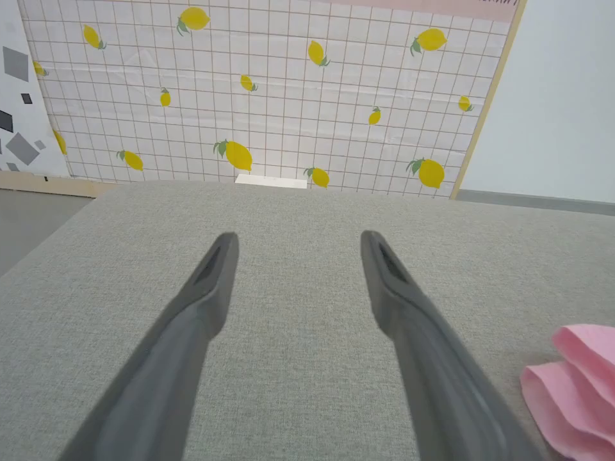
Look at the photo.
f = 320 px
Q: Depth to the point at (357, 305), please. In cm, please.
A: 26.1 cm
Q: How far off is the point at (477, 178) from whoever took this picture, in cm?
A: 105.4 cm
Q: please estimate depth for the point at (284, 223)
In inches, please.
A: 14.0 in
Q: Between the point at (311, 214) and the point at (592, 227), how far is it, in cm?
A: 38.2 cm
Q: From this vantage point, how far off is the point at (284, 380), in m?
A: 0.205 m
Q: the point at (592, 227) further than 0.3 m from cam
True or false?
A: True
